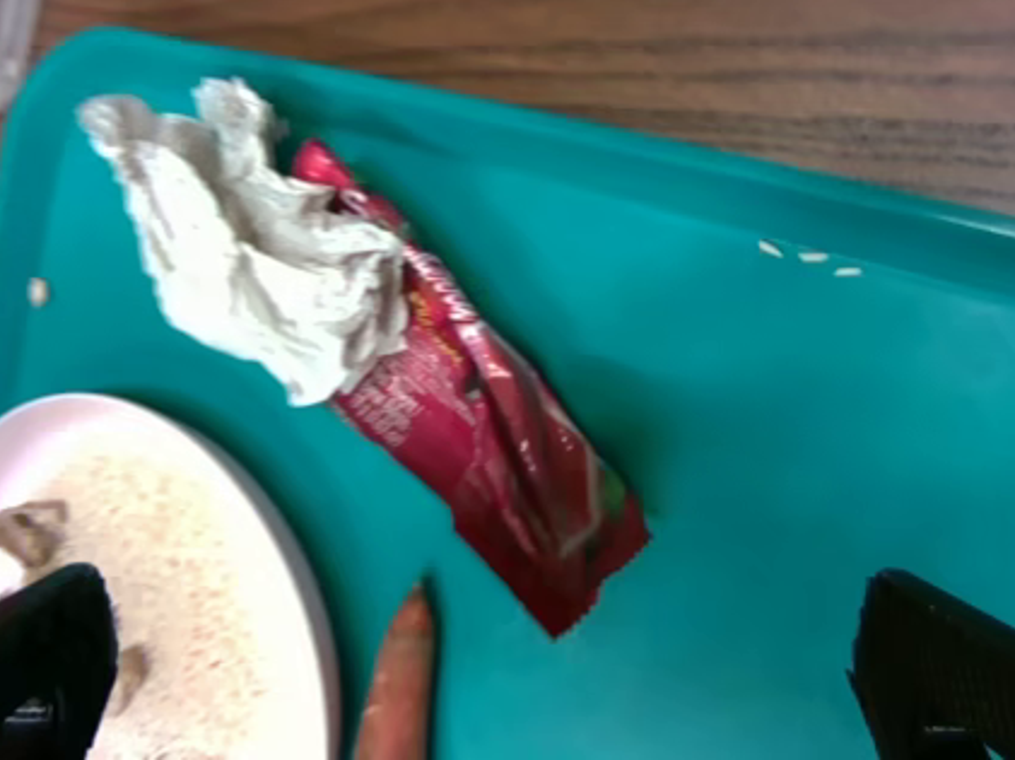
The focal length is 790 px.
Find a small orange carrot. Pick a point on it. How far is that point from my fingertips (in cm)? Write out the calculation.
Where the fingertips would meet: pixel (481, 609), depth ≈ 9.5 cm
Small orange carrot: pixel (396, 720), depth ≈ 21.7 cm
Ahead = object depth - fingertip depth = 21.7 - 9.5 = 12.2 cm
Right of the fingertips ≈ -2.4 cm
Down from the fingertips ≈ 7.6 cm
Straight-line distance = √(ahead² + right² + down²) = √(12.2² + (-2.4)² + 7.6²) = 14.6 cm
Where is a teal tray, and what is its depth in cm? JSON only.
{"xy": [963, 418], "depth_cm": 17.6}
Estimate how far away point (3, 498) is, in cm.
29.2
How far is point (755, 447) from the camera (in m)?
0.193
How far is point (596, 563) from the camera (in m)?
0.186
